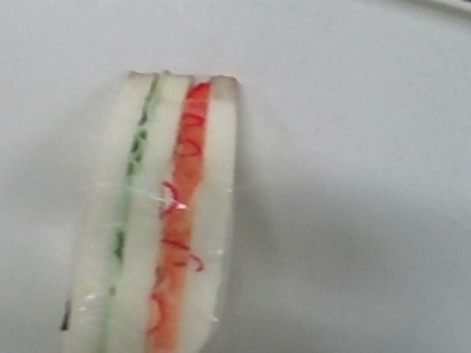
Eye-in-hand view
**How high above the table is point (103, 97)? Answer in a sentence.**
It's 0.0 centimeters up.

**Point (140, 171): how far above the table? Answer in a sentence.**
It's 6.2 centimeters up.

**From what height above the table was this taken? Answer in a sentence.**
It's 27.7 centimeters up.

